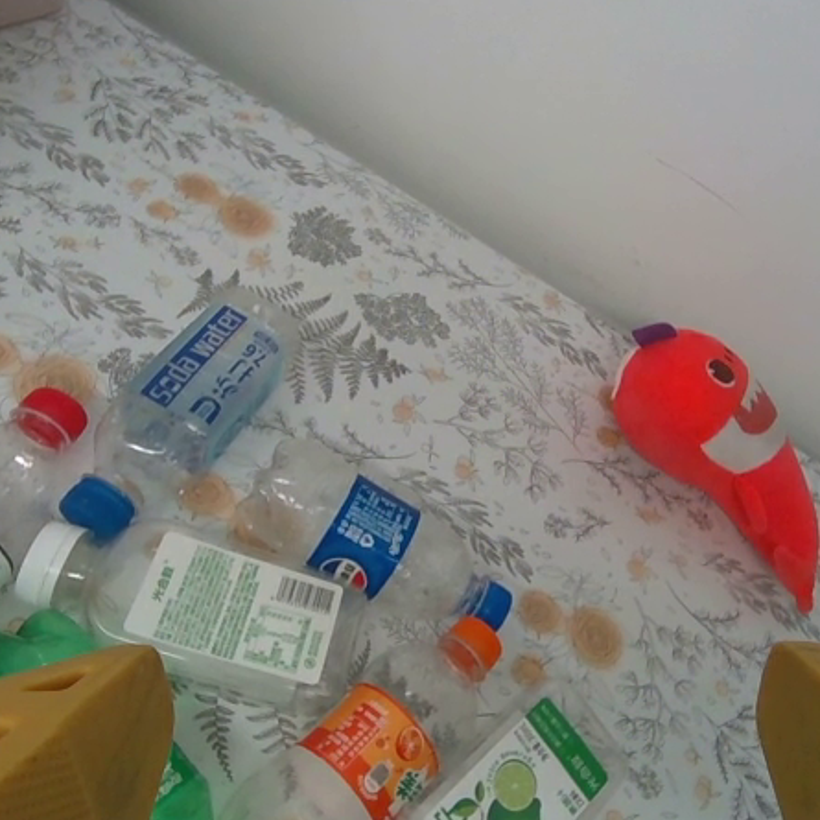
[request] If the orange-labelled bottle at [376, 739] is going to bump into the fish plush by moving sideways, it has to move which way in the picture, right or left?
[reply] Right
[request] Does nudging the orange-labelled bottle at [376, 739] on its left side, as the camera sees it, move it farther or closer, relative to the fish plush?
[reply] Closer
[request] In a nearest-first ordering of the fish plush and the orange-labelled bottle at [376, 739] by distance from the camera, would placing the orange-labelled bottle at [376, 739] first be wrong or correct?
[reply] Correct
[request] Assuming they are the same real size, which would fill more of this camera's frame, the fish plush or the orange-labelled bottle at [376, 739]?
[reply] The orange-labelled bottle
